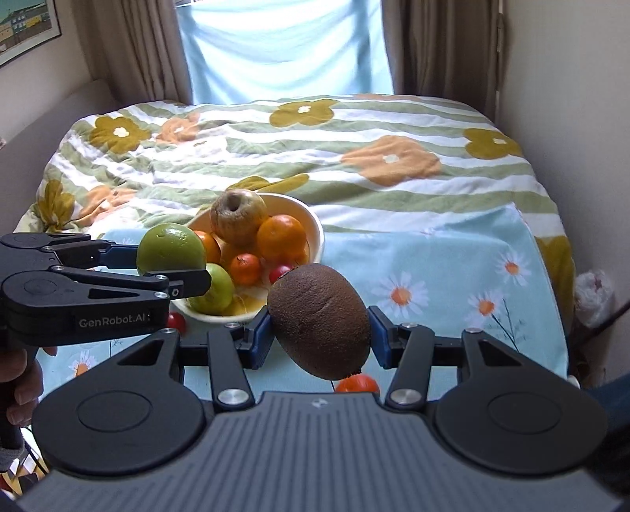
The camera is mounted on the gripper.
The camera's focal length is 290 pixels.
Input: Left or right: which way does the light blue daisy-print cloth at pixel (x=477, y=271) travel to reach the tangerine at pixel (x=280, y=237) in this shot?
Output: Left.
Input: To place the brown kiwi at pixel (x=320, y=320) at the apple at pixel (x=217, y=297), which direction across the image would it travel, left or right?
Output: Left.
Input: Looking at this image, is the brown kiwi at pixel (x=320, y=320) narrow enough for a gripper whose fingers open to 2 centimeters?
Output: No.
Input: Is the width of the tangerine at pixel (x=280, y=237) smaller than 10 centimeters?
Output: Yes.
Input: Moving the tangerine at pixel (x=280, y=237) so it sits at the brown kiwi at pixel (x=320, y=320): farther from the camera, or closer to the camera?
Output: Closer.
Input: What is the depth of the brown kiwi at pixel (x=320, y=320) relative to the light blue daisy-print cloth at pixel (x=477, y=271), as seen from the camera: farther or closer?
Output: Closer.
Input: Regarding the picture, is the tangerine at pixel (x=280, y=237) down or up from the brown kiwi at pixel (x=320, y=320)?
Output: Up.
